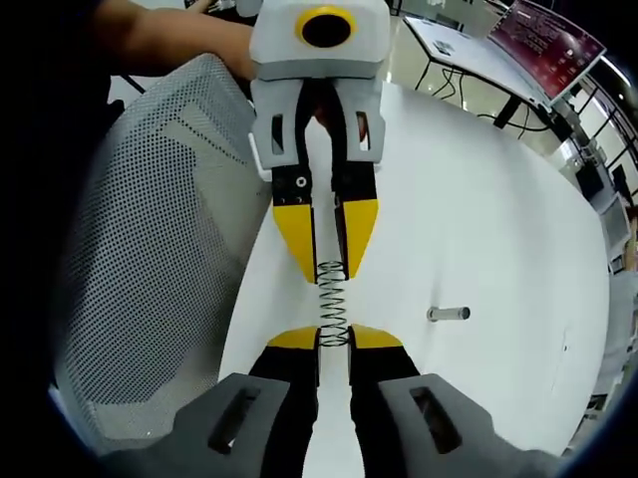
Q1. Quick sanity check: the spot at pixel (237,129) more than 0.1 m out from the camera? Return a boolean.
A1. true

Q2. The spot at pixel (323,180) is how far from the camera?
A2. about 0.248 m

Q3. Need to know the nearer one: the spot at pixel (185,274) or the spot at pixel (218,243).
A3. the spot at pixel (185,274)

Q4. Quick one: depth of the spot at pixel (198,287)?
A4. about 0.192 m

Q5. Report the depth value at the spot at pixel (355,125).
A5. about 0.111 m

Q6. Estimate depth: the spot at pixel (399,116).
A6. about 0.305 m

